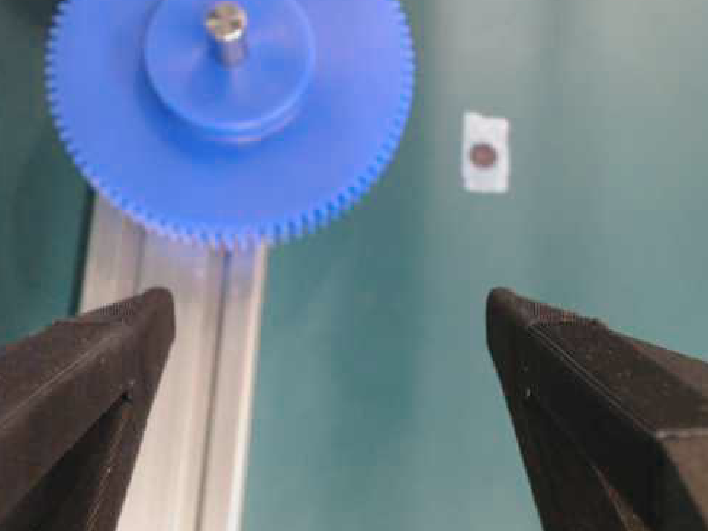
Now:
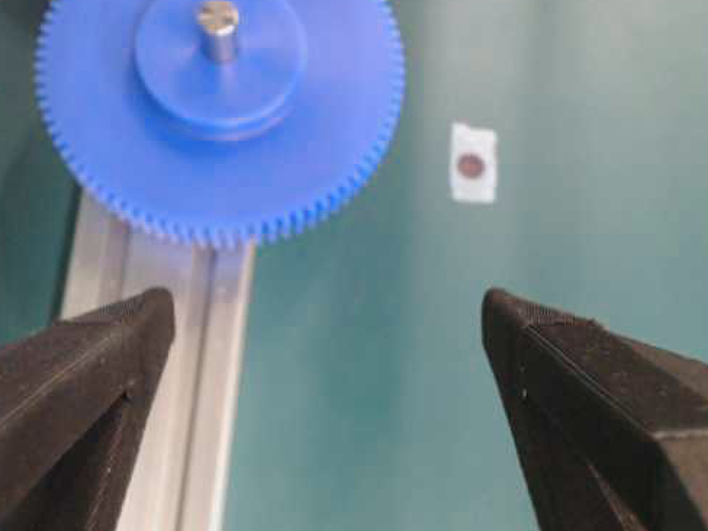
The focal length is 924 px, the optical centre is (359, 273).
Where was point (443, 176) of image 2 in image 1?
[455, 166]
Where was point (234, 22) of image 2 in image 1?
[242, 26]
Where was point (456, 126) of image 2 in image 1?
[468, 115]
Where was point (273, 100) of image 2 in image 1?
[283, 102]
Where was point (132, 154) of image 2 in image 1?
[144, 158]
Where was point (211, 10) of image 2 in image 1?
[219, 16]
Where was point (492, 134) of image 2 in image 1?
[504, 122]
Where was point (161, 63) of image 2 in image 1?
[171, 66]
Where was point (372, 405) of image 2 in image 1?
[386, 401]
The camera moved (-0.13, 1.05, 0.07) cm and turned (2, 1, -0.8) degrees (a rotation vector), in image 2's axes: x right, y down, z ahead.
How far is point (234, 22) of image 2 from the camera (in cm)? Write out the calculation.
In image 1: (242, 26)
Lens distortion: small
Corrected for the turn = (242, 26) rotated by (-2, -1, 0.8) degrees = (230, 58)
Parallax in y = 58 − 22 = 36 px
Pixels from centre = 58 − 273 = -215 px
Depth = (focal length × move down − pixels from centre × move ahead) / parallax = (924 × 1.05 − (-215) × 0.07) / 36 = (970.2 − (-15.05)) / 36 = 985.25 / 36 = 27.4 cm
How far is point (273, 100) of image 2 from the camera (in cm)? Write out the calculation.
In image 1: (283, 102)
Lens distortion: small
Corrected for the turn = (283, 102) rotated by (-2, -1, 0.8) degrees = (269, 134)
Parallax in y = 134 − 100 = 34 px
Pixels from centre = 134 − 273 = -139 px
Depth = (focal length × move down − pixels from centre × move ahead) / parallax = (924 × 1.05 − (-139) × 0.07) / 34 = (970.2 − (-9.73)) / 34 = 979.93 / 34 = 28.8 cm
